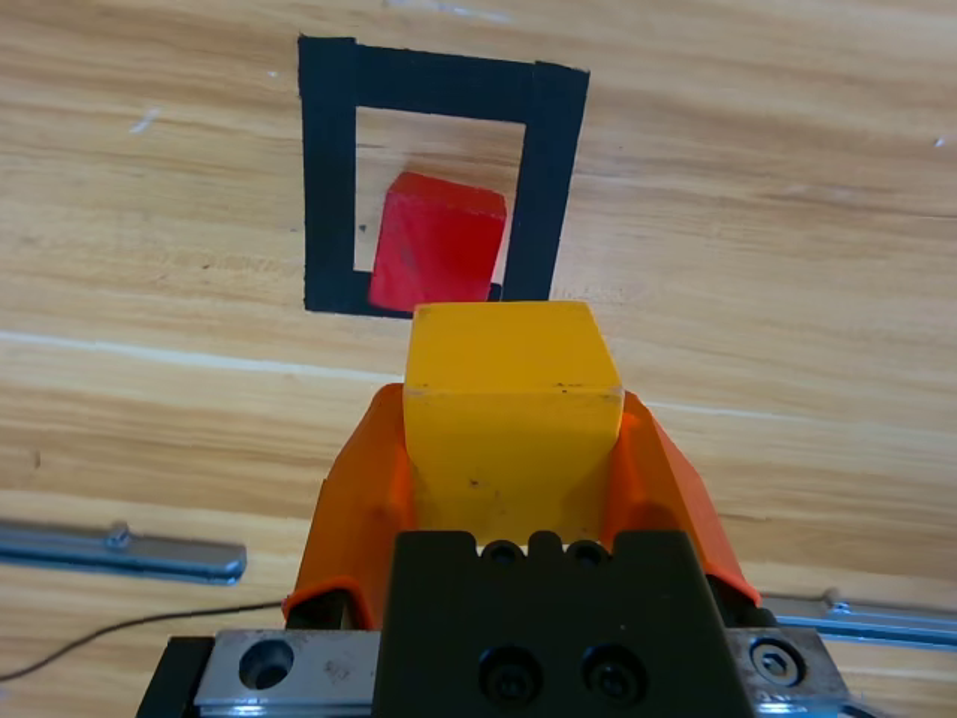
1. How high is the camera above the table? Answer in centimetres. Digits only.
23.2
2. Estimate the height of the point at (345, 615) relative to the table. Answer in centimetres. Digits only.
17.3
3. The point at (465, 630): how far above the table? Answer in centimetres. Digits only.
18.5
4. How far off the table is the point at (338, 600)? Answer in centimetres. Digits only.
17.1
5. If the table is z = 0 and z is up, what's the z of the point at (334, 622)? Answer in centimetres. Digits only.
17.4
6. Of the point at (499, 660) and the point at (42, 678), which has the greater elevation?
point at (499, 660)
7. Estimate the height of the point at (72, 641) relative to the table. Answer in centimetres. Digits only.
0.0
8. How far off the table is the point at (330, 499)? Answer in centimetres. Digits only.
15.0
